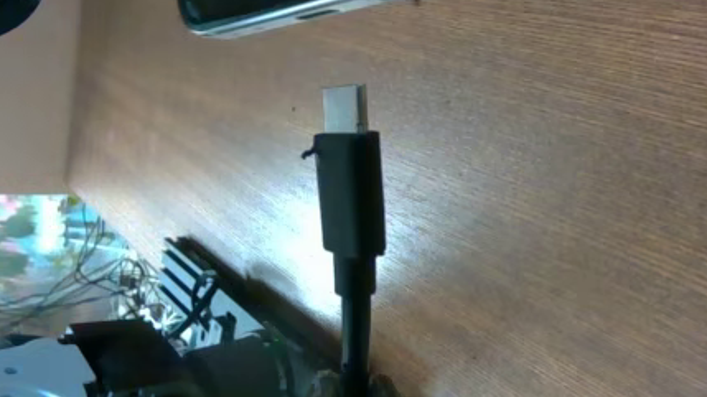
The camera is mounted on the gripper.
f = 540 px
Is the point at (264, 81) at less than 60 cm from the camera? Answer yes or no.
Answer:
Yes.
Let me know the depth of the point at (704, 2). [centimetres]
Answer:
About 22.9 cm.
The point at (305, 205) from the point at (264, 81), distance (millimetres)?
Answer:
About 116 mm.
